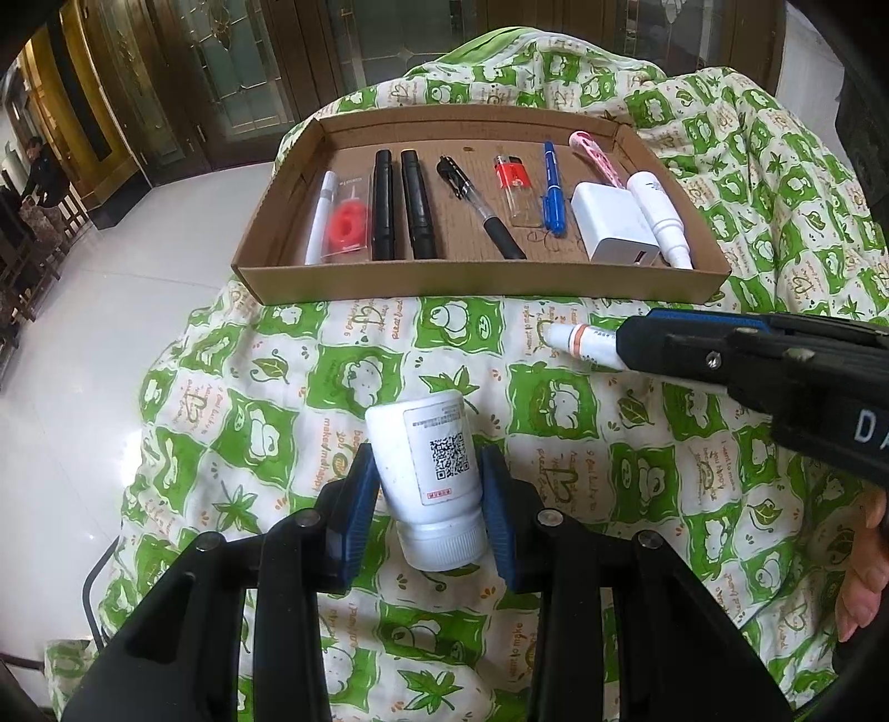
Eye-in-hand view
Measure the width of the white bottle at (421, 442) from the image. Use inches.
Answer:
1.2 in
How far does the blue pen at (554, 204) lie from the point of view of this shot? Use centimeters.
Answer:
20.2 cm
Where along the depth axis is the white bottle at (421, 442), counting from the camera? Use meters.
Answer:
0.096 m
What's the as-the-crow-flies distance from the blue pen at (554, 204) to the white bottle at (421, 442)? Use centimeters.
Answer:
18.9 cm
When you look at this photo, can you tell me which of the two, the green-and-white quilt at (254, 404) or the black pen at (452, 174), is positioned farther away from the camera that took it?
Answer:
the black pen
